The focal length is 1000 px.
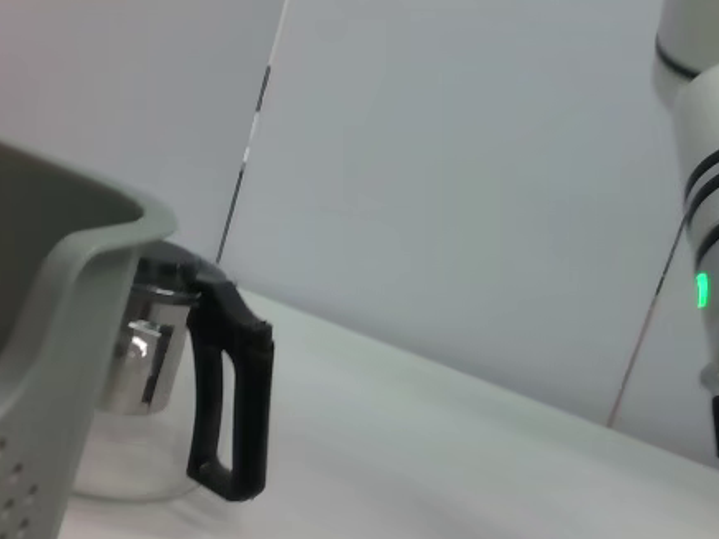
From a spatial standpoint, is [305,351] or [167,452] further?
[305,351]

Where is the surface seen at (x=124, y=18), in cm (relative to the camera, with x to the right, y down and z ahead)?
(-18.0, -19.3, 78.4)

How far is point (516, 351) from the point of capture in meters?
0.90

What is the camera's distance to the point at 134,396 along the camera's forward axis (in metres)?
0.53

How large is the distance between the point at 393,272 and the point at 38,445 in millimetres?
656

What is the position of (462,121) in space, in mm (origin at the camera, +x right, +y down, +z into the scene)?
(89, -129, 864)

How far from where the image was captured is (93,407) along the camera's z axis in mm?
291

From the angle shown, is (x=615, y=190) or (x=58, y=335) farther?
(x=615, y=190)

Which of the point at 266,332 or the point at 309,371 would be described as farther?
the point at 309,371

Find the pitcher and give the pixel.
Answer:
(188, 389)

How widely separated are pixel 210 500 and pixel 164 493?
0.086 feet

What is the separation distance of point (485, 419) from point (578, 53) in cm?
31.3

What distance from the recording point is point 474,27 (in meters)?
0.84

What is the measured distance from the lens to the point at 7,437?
248 mm

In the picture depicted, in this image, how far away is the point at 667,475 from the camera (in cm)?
79.1

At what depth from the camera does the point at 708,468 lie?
2.738 feet

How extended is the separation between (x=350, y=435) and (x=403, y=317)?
24.9 centimetres

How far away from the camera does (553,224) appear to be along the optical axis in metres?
0.87
